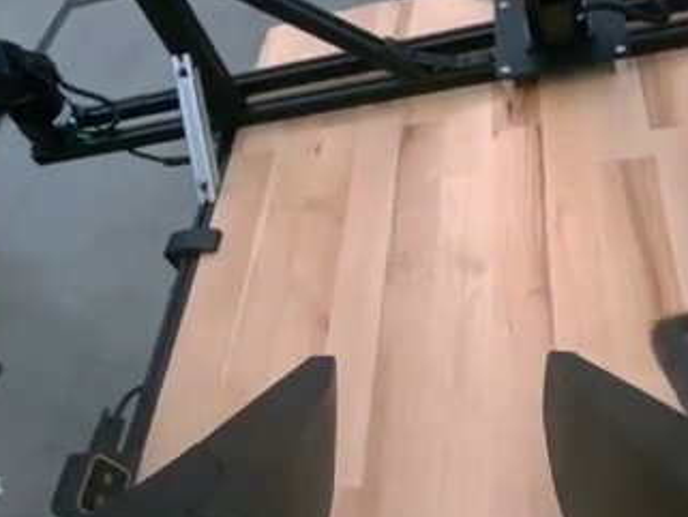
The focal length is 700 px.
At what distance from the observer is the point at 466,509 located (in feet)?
1.509

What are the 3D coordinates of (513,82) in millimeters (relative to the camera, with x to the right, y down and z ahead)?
(171, -177, 692)

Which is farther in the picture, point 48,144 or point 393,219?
point 48,144

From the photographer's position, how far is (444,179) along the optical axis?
64.8cm

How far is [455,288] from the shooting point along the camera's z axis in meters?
0.569

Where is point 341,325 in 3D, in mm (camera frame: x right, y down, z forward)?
(-1, 56, 588)

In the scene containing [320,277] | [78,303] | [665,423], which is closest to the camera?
[665,423]

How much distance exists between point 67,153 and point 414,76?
1.474 feet

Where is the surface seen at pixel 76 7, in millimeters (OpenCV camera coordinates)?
(-1199, -1126, 3175)

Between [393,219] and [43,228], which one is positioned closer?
[393,219]

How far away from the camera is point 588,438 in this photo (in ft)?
0.284

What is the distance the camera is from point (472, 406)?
50.3 cm

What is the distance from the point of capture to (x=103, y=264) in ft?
6.730

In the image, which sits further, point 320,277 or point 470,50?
point 470,50

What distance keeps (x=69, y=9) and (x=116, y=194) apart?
141.1 cm

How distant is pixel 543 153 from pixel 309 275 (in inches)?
9.43

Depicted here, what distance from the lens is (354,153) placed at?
0.710m

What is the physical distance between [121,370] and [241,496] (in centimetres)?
182.7

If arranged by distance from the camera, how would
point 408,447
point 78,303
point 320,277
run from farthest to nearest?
point 78,303, point 320,277, point 408,447

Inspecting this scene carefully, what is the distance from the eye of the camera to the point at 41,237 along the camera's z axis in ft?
7.339

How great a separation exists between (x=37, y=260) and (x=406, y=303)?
6.163 feet

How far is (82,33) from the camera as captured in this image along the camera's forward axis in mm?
2993

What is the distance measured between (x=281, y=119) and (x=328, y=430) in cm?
72.0
